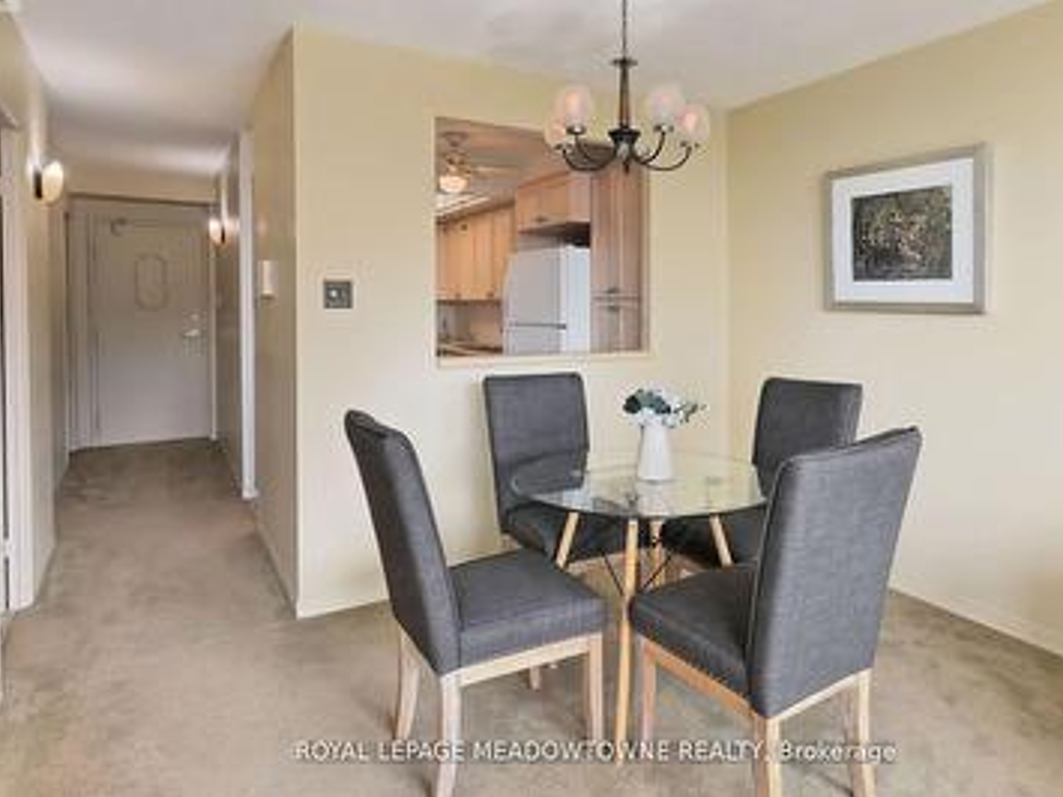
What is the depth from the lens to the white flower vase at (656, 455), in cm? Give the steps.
Opposite edges: (654, 422), (654, 482)
Real size parallel to the image plane: about 20.3 cm
Size in the image = 482 - 422 = 60 px
Focal length: about 730 px
Depth = focal length * real size / size in the image = 730 * 20.3 / 60 = 247.0 cm
